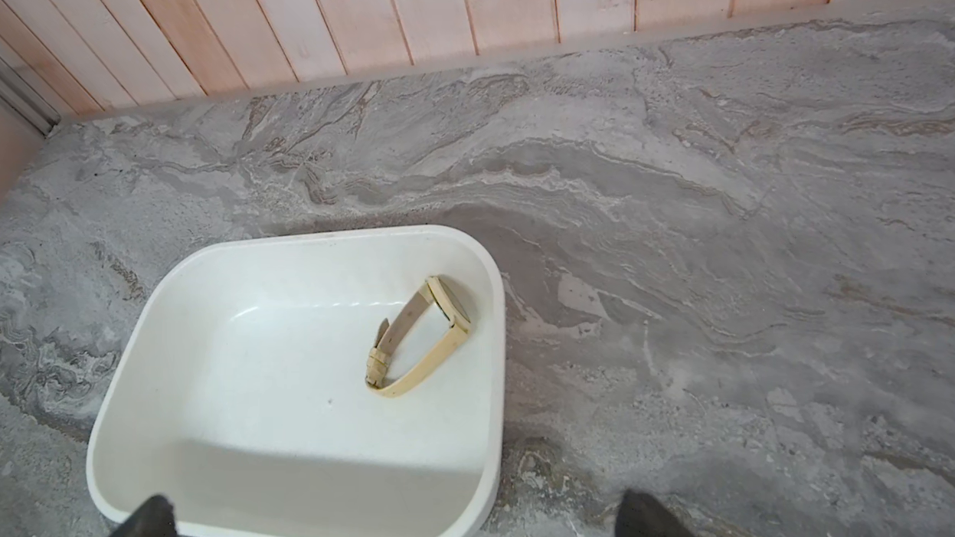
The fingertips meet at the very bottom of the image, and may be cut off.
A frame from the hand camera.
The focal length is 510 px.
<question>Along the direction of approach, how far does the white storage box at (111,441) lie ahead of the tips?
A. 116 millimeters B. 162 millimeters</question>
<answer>B</answer>
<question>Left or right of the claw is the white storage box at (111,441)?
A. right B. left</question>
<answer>B</answer>
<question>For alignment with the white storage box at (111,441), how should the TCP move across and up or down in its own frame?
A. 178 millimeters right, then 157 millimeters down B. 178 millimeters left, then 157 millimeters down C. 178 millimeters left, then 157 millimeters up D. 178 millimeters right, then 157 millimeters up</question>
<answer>B</answer>
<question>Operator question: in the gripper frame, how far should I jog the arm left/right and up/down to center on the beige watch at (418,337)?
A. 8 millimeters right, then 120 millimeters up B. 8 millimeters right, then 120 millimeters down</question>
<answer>B</answer>
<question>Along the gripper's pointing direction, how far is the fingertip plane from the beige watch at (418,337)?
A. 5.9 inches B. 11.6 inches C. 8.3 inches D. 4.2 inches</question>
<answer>C</answer>
